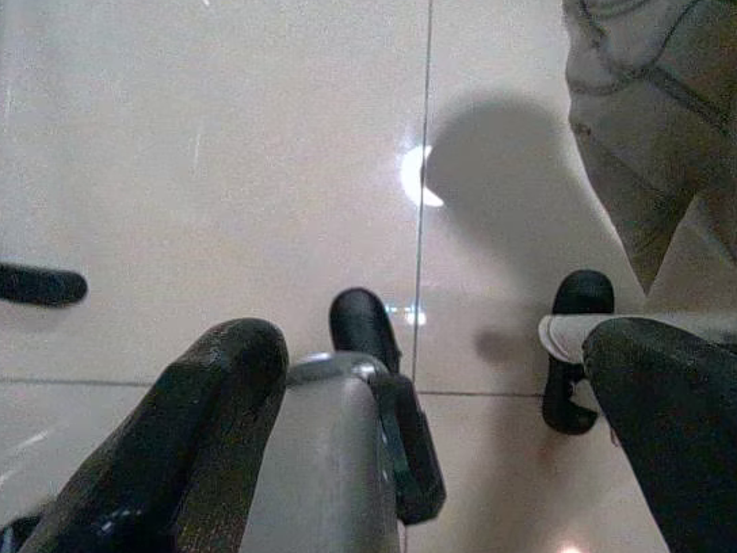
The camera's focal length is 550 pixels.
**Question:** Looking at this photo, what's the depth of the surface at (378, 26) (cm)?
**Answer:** 61.7 cm.

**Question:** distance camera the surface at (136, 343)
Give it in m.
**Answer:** That's 0.644 m.

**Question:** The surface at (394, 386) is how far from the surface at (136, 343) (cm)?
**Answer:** Somewhere around 45.8 cm.

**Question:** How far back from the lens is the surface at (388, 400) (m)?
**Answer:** It's about 0.275 m away.

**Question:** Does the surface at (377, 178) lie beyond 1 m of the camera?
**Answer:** no

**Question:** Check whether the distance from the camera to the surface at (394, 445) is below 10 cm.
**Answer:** no

